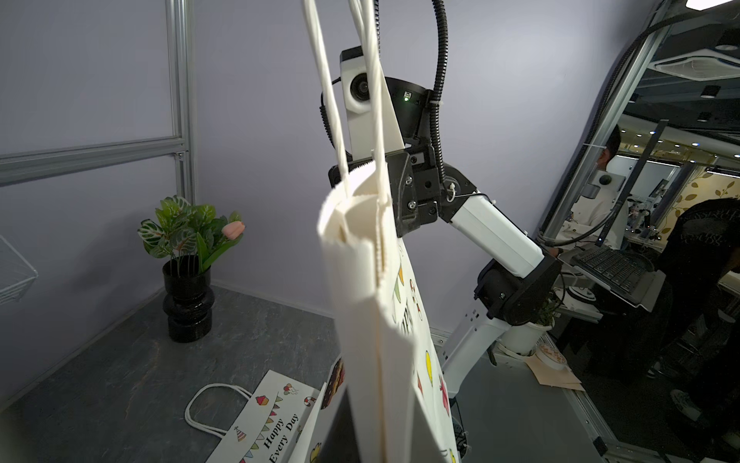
Along the image's vertical axis, the bag at (260, 438) is displaced from the black vase in this direction: down.
The answer for where the bag at (260, 438) is vertically in the image relative to the potted plant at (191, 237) is down.
In order to be centred horizontally, the potted plant would have to be shifted to the right.
